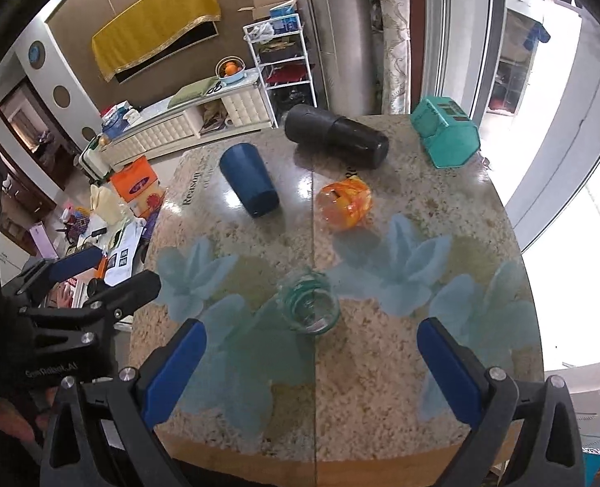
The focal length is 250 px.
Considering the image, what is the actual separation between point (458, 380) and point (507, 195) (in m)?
1.57

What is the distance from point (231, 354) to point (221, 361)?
0.065ft

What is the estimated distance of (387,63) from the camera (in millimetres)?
1112

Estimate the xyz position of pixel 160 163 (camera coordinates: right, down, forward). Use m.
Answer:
(-1.242, -0.708, 1.904)

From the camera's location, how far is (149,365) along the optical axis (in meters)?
0.07

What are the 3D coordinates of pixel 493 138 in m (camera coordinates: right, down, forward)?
(1.383, -0.772, 1.302)

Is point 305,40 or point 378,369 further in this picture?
point 305,40

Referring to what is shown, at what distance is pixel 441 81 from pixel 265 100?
45.67 inches

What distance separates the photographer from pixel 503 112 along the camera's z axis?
1.19 meters

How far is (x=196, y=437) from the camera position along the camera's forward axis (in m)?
0.25

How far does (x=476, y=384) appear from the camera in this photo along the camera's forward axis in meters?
0.06

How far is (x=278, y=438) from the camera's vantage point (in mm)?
240

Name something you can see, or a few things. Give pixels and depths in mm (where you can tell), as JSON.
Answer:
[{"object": "clear green glass", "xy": [309, 305]}, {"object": "teal hexagonal cup", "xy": [445, 132], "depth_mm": 305}, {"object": "orange clear cup", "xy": [344, 204]}, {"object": "dark blue cup", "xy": [250, 180], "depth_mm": 363}, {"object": "black tumbler", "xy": [337, 130], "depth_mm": 366}]

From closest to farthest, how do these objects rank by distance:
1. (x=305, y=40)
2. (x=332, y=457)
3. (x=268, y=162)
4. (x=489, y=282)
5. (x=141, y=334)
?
(x=332, y=457), (x=489, y=282), (x=141, y=334), (x=268, y=162), (x=305, y=40)

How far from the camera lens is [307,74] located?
135.7 cm

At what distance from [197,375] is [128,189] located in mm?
792

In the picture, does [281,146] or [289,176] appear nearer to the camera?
[289,176]

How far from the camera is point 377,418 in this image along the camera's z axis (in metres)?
0.23
